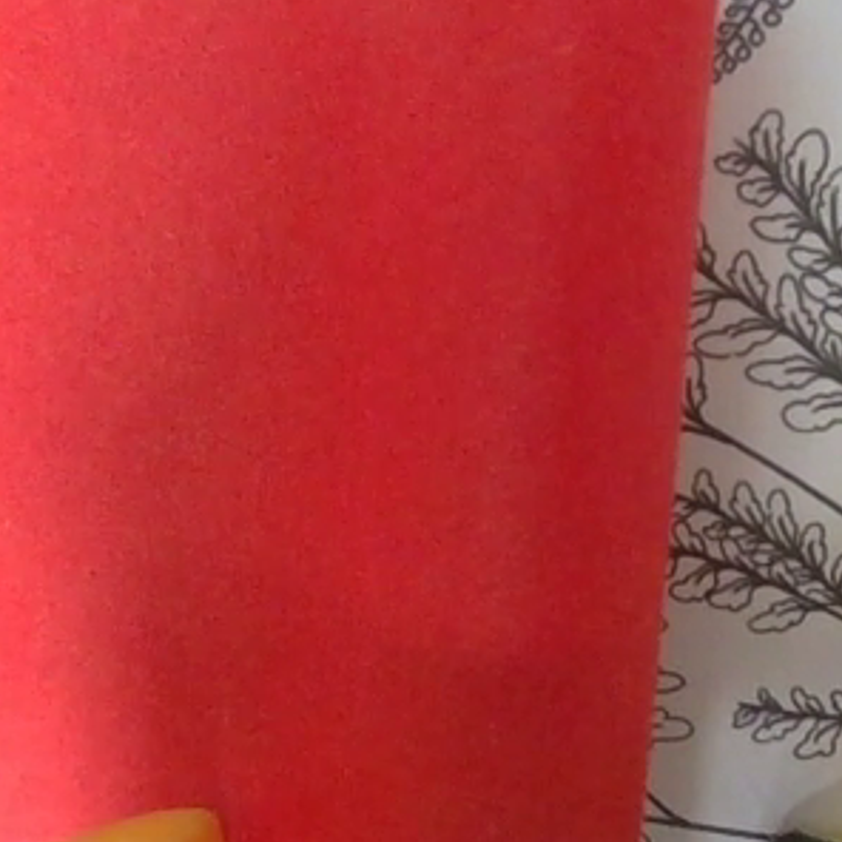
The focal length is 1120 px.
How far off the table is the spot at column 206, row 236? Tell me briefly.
It's 0.0 cm up.

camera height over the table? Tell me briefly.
It's 7.6 cm up.

